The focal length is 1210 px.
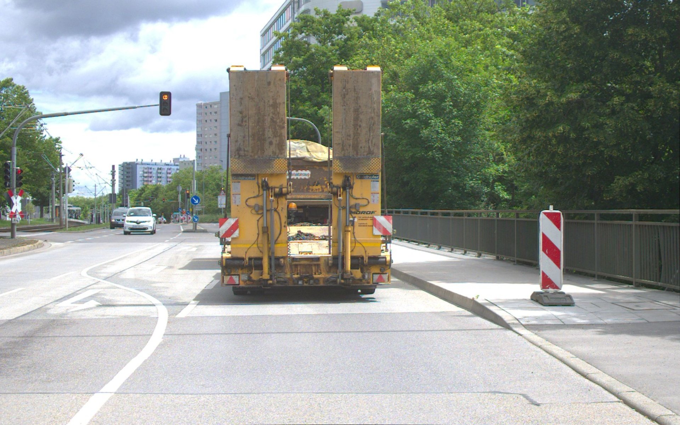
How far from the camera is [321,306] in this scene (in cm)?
1800

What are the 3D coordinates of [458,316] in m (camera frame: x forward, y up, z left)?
(16.09, -1.42, -1.60)

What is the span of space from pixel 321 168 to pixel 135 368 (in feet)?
59.2

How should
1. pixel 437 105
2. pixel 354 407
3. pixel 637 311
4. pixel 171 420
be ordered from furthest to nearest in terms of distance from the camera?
pixel 437 105, pixel 637 311, pixel 354 407, pixel 171 420

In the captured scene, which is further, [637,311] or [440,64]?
[440,64]

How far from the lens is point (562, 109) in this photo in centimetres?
2210

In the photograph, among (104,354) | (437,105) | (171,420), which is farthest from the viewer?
(437,105)

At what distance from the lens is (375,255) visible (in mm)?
17800

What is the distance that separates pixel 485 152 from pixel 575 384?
4427cm

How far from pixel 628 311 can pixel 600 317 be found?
79 centimetres

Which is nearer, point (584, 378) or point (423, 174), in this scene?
point (584, 378)

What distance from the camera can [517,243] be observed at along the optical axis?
27.9 m

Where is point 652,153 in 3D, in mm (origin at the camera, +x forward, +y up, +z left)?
(22089, 989, -5727)

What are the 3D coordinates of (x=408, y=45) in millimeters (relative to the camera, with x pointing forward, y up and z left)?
(67121, 8914, -3942)

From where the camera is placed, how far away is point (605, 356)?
11529 millimetres

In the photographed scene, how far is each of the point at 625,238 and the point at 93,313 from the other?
8.60 meters

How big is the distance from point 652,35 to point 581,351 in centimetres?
1122

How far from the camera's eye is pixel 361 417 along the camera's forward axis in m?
8.61

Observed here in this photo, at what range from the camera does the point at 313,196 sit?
2881 cm

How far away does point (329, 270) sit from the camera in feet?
59.1

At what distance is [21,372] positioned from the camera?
1076cm

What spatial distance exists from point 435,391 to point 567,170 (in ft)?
50.7

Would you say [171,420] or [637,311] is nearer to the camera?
[171,420]
